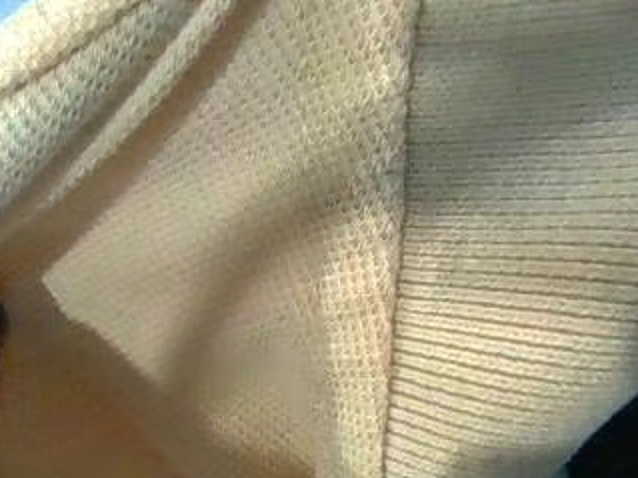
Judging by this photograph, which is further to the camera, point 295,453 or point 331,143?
point 295,453

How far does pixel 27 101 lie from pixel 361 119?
0.029m

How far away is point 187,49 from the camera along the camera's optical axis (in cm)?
6.9

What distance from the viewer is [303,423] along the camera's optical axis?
0.090 meters

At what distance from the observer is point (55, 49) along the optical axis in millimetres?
66

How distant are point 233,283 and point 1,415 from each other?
0.120ft

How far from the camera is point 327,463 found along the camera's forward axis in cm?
8.3

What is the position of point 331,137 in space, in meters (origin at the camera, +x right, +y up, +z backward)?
(0.001, 0.009, -0.073)

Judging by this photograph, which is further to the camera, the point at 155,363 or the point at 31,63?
the point at 155,363

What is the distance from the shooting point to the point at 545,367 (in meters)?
0.069

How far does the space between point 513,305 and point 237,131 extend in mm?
29

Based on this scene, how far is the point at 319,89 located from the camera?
71mm

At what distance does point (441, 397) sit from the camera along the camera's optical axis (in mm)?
73

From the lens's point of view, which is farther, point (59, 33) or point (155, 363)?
point (155, 363)

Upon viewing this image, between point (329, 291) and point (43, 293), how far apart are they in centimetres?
3.7

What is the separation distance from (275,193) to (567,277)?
0.027 m

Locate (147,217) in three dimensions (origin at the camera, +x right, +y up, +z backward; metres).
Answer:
(-0.018, 0.002, -0.084)

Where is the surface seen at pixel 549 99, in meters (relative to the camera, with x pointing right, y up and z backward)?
(0.018, 0.011, -0.067)

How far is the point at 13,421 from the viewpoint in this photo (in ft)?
0.324

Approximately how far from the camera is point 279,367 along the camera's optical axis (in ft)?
0.293
